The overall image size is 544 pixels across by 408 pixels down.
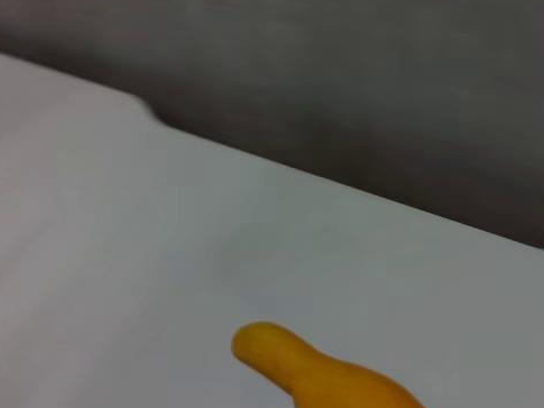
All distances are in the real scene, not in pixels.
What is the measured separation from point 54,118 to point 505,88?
35.5 centimetres

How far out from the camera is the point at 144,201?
49.8 cm

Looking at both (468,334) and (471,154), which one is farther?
(471,154)

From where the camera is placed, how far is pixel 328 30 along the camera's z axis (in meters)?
0.54

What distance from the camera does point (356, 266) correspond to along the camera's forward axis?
44.4 centimetres

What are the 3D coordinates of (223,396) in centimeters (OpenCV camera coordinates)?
(-2.7, 10.6, 38.2)

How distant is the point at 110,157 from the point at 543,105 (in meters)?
0.32

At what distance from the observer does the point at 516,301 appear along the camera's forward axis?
418 millimetres

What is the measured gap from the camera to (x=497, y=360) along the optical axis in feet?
1.28

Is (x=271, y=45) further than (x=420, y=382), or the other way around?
(x=271, y=45)

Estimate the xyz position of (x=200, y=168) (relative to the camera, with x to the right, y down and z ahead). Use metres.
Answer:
(-0.054, -0.027, 0.522)

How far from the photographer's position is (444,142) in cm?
55.5

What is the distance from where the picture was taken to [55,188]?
510 mm

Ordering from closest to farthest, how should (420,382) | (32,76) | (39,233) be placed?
(420,382), (39,233), (32,76)

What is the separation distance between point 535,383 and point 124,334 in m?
0.23

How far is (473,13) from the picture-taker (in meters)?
0.47

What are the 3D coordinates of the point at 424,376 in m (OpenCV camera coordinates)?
(0.084, 0.095, 0.386)

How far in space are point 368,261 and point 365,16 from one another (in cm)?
18.8

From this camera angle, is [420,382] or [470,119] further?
[470,119]

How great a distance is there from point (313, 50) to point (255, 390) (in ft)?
0.95

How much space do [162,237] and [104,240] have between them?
40 mm

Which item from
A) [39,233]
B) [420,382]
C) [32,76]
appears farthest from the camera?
[32,76]

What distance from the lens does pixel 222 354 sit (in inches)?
15.79
